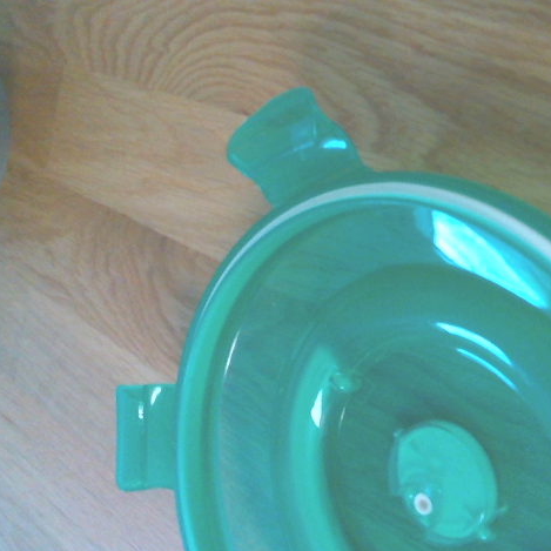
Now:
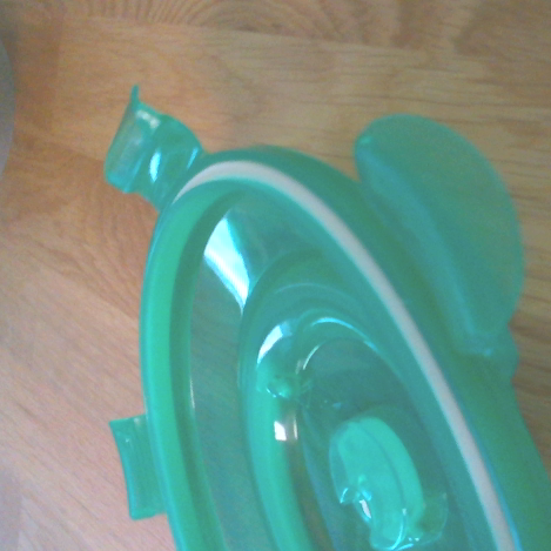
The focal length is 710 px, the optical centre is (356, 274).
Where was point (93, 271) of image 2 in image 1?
[83, 301]
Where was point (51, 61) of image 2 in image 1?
[50, 104]
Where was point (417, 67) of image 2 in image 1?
[389, 173]
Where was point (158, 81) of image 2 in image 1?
[156, 142]
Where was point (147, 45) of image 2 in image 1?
[147, 108]
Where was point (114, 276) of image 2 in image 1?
[104, 308]
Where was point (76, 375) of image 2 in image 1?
[61, 392]
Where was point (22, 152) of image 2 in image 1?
[16, 181]
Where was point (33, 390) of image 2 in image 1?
[16, 401]
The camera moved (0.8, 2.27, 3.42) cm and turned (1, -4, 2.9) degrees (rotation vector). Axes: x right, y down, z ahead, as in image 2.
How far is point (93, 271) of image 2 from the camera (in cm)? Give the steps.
Same point in image 1: (83, 301)
Lens distortion: small
Corrected for the turn = (83, 301) rotated by (-1, 4, -2.9) degrees = (140, 325)
Parallax in y = 325 - 271 = 54 px
Pixels from centre = 325 - 274 = 51 px
Depth = (focal length * move down - pixels from centre * move ahead) / parallax = (710 * 2.27 - 51 * 3.42) / 54 = (1611.7 - 174.42) / 54 = 1437.28 / 54 = 26.6 cm
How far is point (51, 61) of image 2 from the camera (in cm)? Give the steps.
Same point in image 1: (50, 104)
Lens distortion: small
Corrected for the turn = (50, 104) rotated by (-1, 4, -2.9) degrees = (101, 135)
Parallax in y = 135 - 61 = 74 px
Pixels from centre = 135 - 274 = -139 px
Depth = (focal length * move down - pixels from centre * move ahead) / parallax = (710 * 2.27 - (-139) * 3.42) / 74 = (1611.7 - (-475.38)) / 74 = 2087.08 / 74 = 28.2 cm
